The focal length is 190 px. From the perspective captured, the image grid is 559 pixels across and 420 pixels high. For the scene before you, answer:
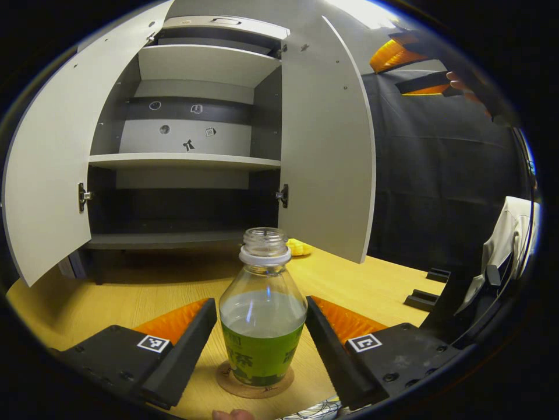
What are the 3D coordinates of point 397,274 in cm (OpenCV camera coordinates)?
(41.1, 24.4, 51.1)

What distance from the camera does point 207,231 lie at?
17.73 inches

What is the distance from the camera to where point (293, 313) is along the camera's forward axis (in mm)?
108

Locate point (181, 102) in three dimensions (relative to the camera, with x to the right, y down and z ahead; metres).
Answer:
(-0.358, -0.471, 0.530)

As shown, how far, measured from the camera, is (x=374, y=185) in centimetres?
26.0

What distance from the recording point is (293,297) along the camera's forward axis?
11.5 cm

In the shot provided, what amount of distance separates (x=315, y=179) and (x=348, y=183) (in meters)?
0.080

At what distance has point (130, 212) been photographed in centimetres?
47.1

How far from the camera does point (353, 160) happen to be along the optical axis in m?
0.281

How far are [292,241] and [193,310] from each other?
52.8 cm

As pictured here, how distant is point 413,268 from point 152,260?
1326 mm

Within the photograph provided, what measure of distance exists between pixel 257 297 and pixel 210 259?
0.519m

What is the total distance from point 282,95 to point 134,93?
0.575 meters

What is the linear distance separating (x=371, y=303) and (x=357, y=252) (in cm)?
22.0

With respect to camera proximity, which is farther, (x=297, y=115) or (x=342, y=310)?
(x=297, y=115)

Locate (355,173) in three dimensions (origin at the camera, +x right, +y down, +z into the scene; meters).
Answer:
(0.124, -0.066, 0.280)

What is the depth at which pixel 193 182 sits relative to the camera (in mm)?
584

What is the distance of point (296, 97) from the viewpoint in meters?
0.394

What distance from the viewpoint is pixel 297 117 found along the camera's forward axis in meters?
0.395

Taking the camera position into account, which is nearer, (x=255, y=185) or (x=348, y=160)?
(x=348, y=160)

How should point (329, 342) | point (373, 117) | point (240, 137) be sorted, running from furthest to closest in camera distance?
point (373, 117), point (240, 137), point (329, 342)

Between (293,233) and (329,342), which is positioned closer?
(329,342)

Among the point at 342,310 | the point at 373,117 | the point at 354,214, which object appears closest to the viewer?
the point at 342,310
